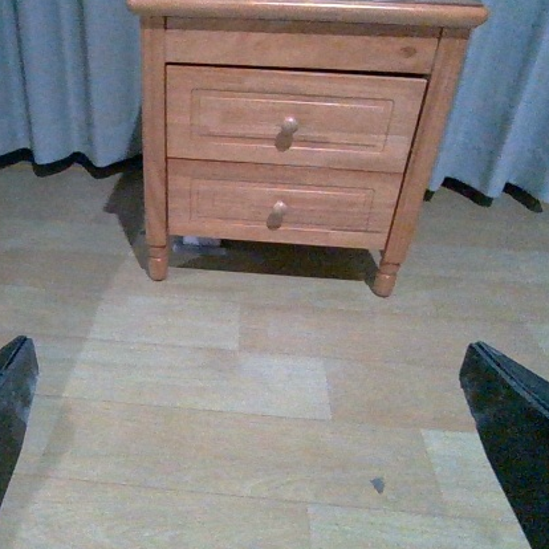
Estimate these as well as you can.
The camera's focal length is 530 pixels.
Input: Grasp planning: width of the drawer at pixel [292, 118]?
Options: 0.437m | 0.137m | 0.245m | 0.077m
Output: 0.137m
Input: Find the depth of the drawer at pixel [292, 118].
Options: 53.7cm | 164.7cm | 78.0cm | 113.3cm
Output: 78.0cm
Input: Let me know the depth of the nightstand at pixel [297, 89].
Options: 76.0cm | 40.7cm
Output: 76.0cm
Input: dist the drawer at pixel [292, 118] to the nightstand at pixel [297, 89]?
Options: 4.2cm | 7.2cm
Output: 4.2cm
